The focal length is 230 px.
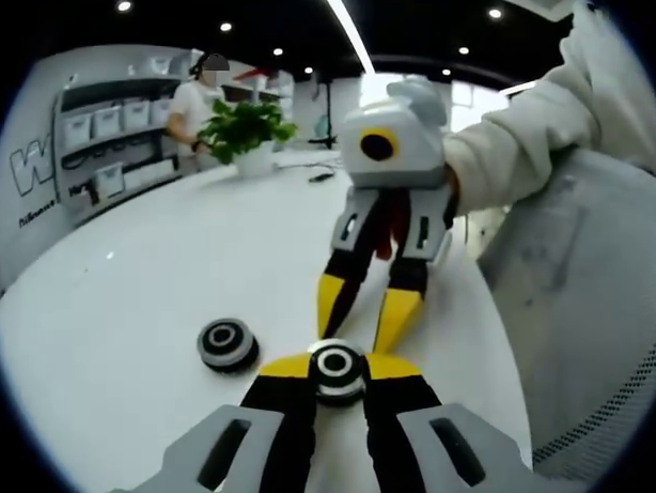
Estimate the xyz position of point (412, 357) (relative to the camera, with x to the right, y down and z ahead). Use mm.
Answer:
(59, 78, 138)

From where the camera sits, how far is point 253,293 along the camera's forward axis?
20.5 centimetres

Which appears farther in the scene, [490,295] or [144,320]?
[490,295]

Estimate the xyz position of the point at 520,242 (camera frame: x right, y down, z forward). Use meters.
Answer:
(0.228, -0.006, 0.199)

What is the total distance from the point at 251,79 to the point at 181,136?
8.070 ft

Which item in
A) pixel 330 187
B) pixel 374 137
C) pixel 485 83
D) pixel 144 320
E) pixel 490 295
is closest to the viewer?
pixel 374 137

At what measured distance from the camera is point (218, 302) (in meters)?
0.193

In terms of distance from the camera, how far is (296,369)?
88 mm

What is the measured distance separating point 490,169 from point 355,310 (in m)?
0.211

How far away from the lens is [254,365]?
5.34 inches

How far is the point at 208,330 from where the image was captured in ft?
0.448

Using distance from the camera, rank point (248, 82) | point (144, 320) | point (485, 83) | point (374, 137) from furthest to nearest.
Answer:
point (485, 83)
point (248, 82)
point (144, 320)
point (374, 137)

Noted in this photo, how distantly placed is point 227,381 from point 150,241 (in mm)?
337

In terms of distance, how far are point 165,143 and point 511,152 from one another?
314.8 cm

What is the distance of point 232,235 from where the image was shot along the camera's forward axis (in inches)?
12.67

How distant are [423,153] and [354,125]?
49 mm

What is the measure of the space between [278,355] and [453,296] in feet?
0.541

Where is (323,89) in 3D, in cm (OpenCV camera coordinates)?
(-13.3, -344.4, 413.6)

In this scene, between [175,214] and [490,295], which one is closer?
[490,295]

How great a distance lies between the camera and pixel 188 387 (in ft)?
0.365

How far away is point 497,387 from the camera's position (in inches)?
3.96

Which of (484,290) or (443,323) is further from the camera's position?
(484,290)

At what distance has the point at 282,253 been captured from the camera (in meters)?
0.270
